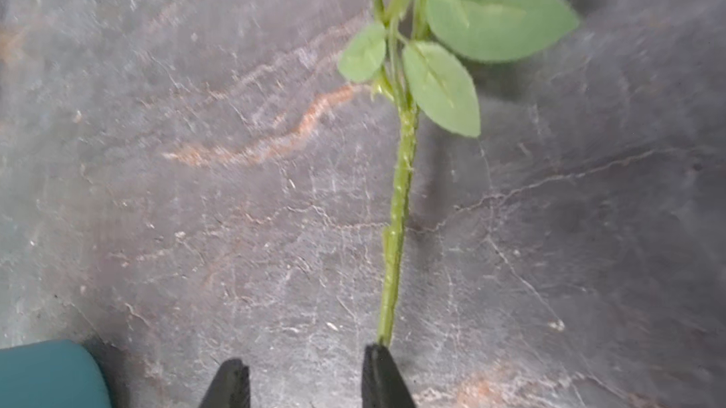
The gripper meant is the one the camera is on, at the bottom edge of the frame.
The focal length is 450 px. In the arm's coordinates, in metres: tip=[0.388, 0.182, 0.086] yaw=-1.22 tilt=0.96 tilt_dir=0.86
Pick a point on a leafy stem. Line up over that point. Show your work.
Leafy stem: at (397, 202)
Where the gripper would land: (422, 361)
Offset right in the picture ~ 0.004 m
Offset up in the picture ~ 0.048 m
Picture right, in the arm's axes = (cos(yaw), sin(yaw)) = (cos(-1.22), sin(-1.22)) = (0.344, -0.939)
Picture up, in the arm's axes = (-sin(yaw), cos(yaw)) = (0.939, 0.344)
Move = offset right * picture right + offset up * picture up = 0.004 * (0.344, -0.939) + 0.048 * (0.939, 0.344) = (0.046, 0.013) m
New position = tip + move = (0.388, 0.182) + (0.046, 0.013) = (0.434, 0.195) m
Length of the move = sqrt(0.046**2 + 0.013**2) = 0.048 m
Lined up already (within 0.02 m)? 0.048 >= 0.02, so no
